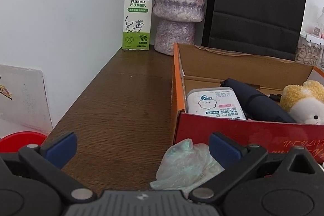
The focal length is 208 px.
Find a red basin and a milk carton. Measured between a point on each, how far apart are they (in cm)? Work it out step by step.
Red basin: at (20, 139), depth ≈ 82.7 cm
Milk carton: at (137, 7), depth ≈ 49.7 cm
Offset across the image ≈ 72.7 cm
Depth offset = 82.7 - 49.7 = 33.0 cm
Total distance = √(offset across the image² + depth offset²) = √(72.7² + 33.0²) = 79.8 cm
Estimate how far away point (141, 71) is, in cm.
42.6
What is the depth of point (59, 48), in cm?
69.7
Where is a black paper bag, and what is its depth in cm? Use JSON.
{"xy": [256, 2], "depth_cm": 42.7}
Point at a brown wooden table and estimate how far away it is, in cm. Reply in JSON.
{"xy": [117, 107], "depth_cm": 30.3}
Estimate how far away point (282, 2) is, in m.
0.406
